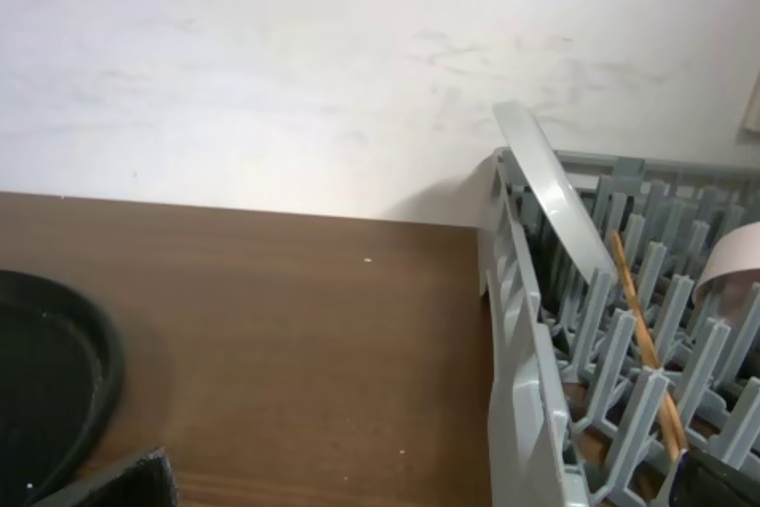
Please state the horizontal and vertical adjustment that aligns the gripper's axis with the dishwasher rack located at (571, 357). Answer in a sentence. The alignment correction needed for the dishwasher rack located at (571, 357) in the tool frame is 4.4 in to the right and 5.3 in down.
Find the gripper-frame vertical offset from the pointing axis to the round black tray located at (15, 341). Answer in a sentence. For the arm to point straight at the round black tray located at (15, 341), its up/down shift in the gripper frame is 4.9 in down.
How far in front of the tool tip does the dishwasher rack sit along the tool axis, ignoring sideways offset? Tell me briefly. Approx. 9.9 in.
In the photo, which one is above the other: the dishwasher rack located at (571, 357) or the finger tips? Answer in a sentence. The dishwasher rack located at (571, 357) appears above the finger tips in the photo.
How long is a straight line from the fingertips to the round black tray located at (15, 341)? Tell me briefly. About 16.2 in straight-line.
